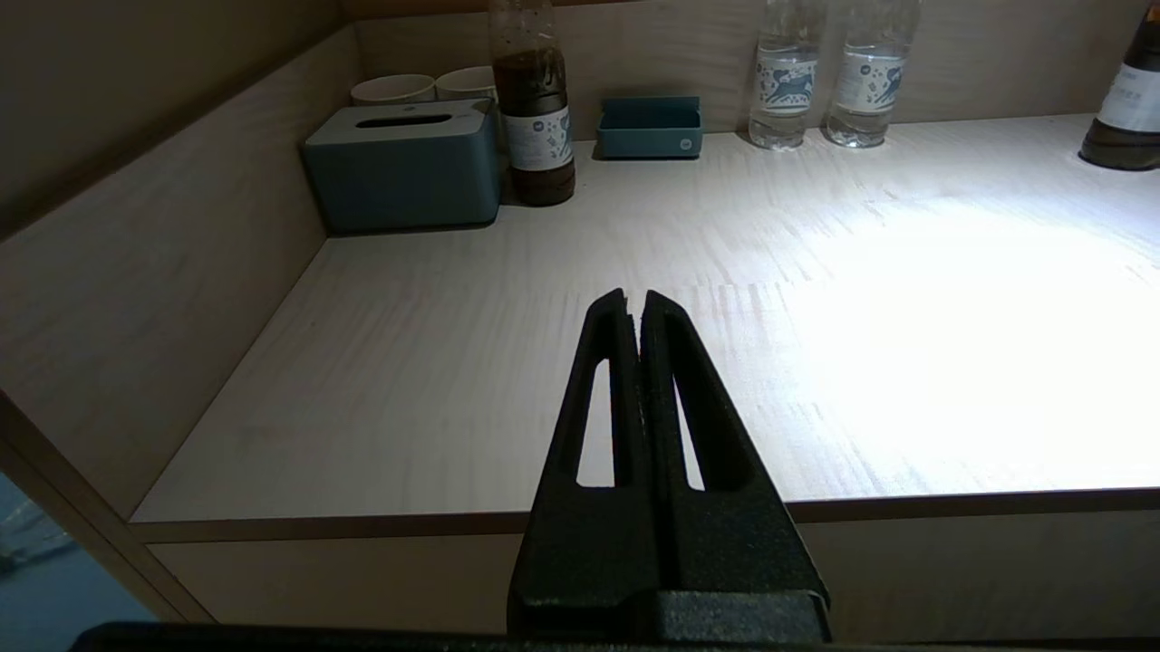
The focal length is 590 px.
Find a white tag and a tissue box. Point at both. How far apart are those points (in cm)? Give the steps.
White tag: at (537, 134), depth: about 53.6 cm
Tissue box: at (401, 157), depth: about 51.1 cm
Gap across the image: about 12.0 cm
Depth gap = 53.6 - 51.1 = 2.5 cm
Distance = sqrt(gap across the image^2 + depth gap^2) = sqrt(12.0^2 + 2.5^2) = 12.3 cm
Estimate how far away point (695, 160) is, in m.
0.65
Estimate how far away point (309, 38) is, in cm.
56.6
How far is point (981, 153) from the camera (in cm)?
62.8
